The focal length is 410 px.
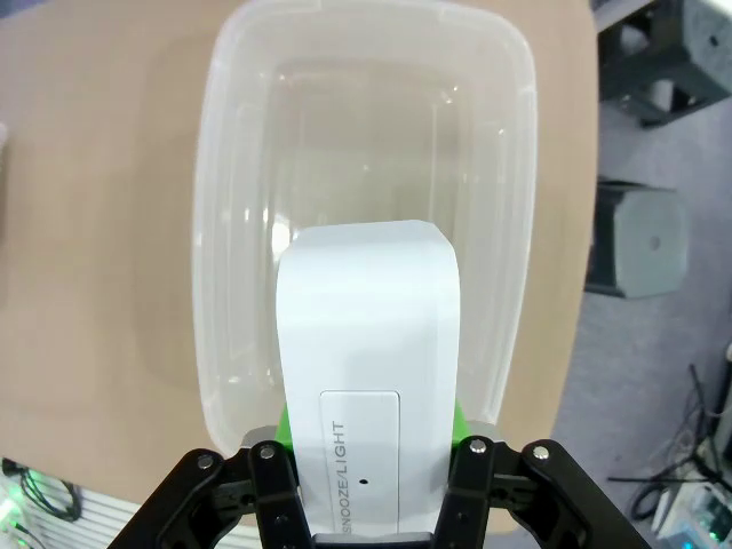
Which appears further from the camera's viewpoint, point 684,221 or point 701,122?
point 701,122

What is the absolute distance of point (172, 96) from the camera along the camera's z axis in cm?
32.5

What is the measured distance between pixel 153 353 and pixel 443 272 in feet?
1.206

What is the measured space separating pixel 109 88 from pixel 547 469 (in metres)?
0.441

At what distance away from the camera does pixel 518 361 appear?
38.3 centimetres

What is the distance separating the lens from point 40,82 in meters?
0.311

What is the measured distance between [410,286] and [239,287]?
0.291m

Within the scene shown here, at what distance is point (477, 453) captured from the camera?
0.102 m

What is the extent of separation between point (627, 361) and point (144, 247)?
1.633 meters

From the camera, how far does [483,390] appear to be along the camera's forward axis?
28.6 cm

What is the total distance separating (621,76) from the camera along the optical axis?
39.67 inches

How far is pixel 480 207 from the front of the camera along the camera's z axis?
1.077 feet

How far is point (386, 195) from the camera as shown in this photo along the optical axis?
0.348 meters

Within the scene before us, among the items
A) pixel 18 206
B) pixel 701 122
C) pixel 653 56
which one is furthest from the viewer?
pixel 701 122

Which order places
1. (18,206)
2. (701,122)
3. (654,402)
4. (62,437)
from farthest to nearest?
1. (654,402)
2. (701,122)
3. (62,437)
4. (18,206)

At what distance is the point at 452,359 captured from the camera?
0.099 metres

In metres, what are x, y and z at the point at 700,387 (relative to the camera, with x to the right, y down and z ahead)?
(1.511, 0.469, 1.410)

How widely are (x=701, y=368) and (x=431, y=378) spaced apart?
6.583 feet

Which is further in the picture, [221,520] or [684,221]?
[684,221]

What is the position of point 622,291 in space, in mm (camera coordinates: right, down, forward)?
(632, 19, 895)

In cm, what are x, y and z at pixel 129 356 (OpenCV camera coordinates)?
(-24.1, 7.4, 37.4)

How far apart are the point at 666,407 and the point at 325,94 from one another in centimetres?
187.5

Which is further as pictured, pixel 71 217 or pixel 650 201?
pixel 650 201
